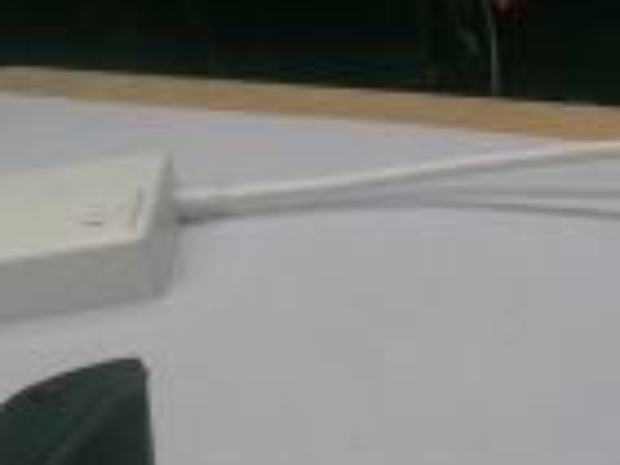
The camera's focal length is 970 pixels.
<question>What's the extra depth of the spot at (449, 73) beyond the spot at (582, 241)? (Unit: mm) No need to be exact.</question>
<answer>1689</answer>
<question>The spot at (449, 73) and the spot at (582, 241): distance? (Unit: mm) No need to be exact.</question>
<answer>1733</answer>
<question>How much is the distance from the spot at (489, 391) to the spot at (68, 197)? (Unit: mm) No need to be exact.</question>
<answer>198</answer>
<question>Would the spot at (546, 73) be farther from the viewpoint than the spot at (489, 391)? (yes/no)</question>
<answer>yes</answer>
